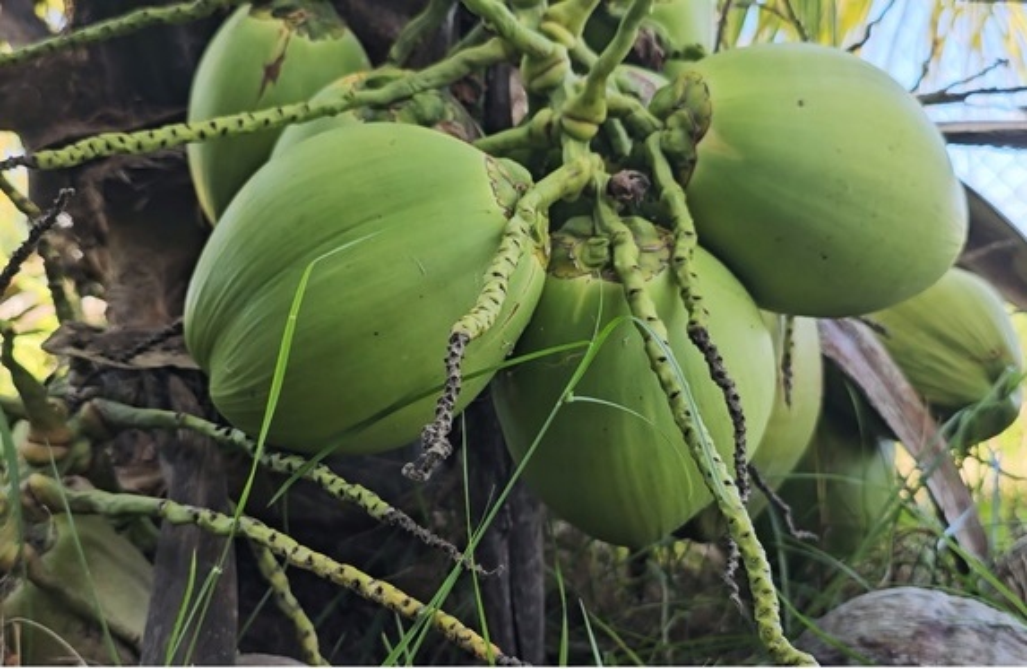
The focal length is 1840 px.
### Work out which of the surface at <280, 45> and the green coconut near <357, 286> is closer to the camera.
I'd say the green coconut near <357, 286>.

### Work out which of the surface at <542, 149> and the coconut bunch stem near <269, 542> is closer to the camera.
I'd say the coconut bunch stem near <269, 542>.

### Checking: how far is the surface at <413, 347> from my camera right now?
That's 101.9 cm.

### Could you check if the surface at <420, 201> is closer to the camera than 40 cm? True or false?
False.

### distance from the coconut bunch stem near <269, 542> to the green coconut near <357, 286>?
I'd say 14.8 cm.

